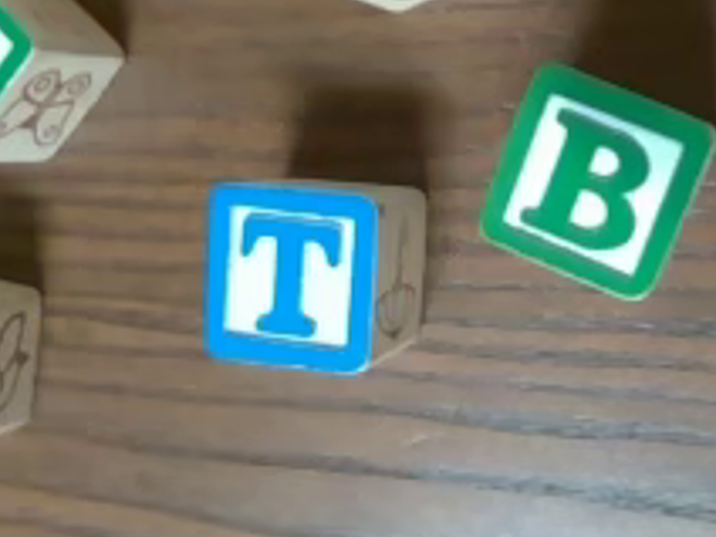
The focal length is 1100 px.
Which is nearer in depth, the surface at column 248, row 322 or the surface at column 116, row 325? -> The surface at column 248, row 322.
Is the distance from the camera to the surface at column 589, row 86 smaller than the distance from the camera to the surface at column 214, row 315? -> Yes.
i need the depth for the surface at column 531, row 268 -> Approximately 204 mm.
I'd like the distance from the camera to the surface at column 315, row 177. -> Approximately 217 mm.
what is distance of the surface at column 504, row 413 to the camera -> Approximately 209 mm.
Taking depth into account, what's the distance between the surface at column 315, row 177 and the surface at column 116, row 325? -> Approximately 54 mm.
